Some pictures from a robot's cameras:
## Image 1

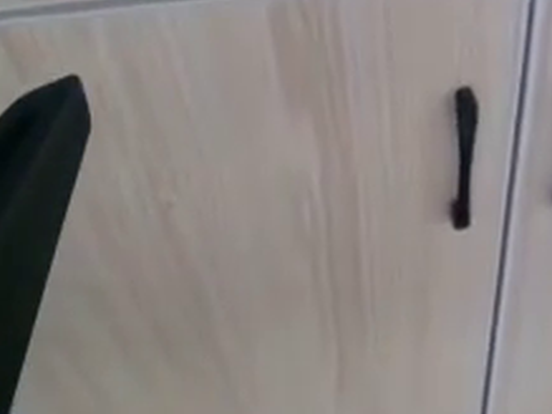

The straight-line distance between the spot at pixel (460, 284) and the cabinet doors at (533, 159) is 0.162m.
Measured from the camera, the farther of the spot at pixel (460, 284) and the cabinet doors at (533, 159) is the spot at pixel (460, 284).
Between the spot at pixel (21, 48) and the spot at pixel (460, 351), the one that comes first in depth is the spot at pixel (21, 48).
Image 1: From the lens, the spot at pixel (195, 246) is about 0.622m away.
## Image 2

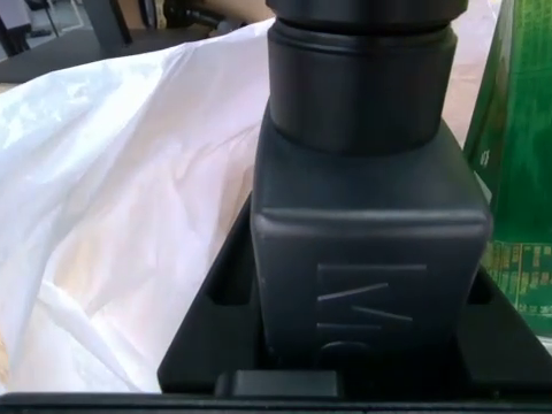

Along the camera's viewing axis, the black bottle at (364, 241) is 0.054m out.
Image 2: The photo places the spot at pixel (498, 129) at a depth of 0.094m.
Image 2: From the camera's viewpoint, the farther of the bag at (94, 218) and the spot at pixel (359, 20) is the bag at (94, 218).
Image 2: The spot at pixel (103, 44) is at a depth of 0.509m.
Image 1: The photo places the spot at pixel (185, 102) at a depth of 0.497m.
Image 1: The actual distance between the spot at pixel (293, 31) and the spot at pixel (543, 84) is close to 0.167m.
